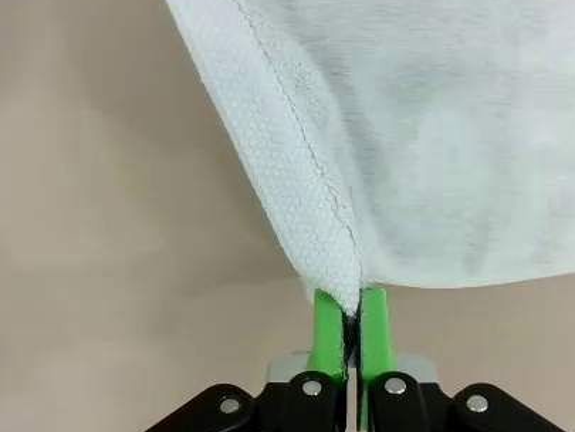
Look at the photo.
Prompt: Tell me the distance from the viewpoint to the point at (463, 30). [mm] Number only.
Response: 189

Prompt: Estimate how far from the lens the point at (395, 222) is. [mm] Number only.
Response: 221

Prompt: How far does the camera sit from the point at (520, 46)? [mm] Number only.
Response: 192

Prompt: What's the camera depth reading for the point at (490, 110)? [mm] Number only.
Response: 203

